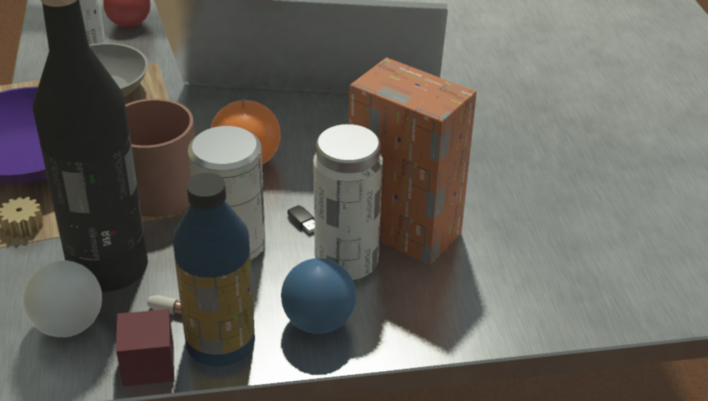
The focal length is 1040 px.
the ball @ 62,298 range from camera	87.9 cm.
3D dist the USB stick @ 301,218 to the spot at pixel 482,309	20.7 cm.
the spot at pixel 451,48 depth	131.7 cm.
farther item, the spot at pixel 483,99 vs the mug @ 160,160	The spot at pixel 483,99.
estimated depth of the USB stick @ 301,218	104.0 cm.
